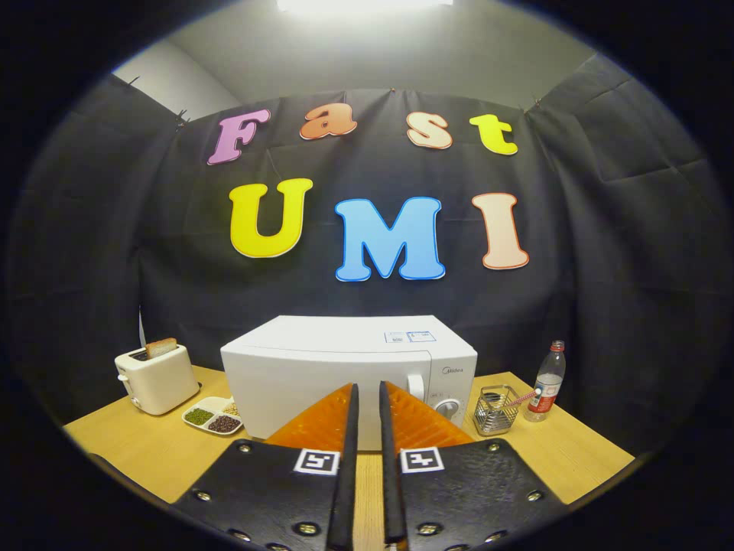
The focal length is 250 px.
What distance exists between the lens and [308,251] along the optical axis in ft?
2.597

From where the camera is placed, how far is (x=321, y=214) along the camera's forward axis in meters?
0.800

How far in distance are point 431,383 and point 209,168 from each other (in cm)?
113.9

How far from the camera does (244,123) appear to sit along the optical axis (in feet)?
2.747

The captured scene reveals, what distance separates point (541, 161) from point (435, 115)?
0.497 meters

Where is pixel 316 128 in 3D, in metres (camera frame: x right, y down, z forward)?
(-0.207, -0.681, 0.834)

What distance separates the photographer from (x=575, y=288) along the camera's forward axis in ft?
1.998

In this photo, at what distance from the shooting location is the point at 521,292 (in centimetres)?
67.1

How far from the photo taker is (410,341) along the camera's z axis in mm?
381

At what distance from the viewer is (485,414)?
388mm

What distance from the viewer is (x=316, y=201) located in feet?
2.641

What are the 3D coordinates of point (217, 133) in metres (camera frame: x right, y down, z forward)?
(-0.693, -0.764, 0.819)

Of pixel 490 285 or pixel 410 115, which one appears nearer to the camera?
pixel 490 285

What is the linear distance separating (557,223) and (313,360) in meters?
0.891

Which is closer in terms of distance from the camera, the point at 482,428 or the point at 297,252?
the point at 482,428

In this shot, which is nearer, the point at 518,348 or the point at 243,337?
the point at 243,337

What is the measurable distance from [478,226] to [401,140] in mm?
471

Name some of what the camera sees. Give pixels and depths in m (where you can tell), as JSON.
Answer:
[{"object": "wooden table", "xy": [150, 451]}, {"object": "white divided dish", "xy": [212, 416], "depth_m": 0.400}, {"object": "plastic bottle", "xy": [547, 383], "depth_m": 0.344}, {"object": "white toaster", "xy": [156, 380]}, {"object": "wire basket", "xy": [497, 411]}, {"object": "round knob", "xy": [446, 408], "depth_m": 0.317}]
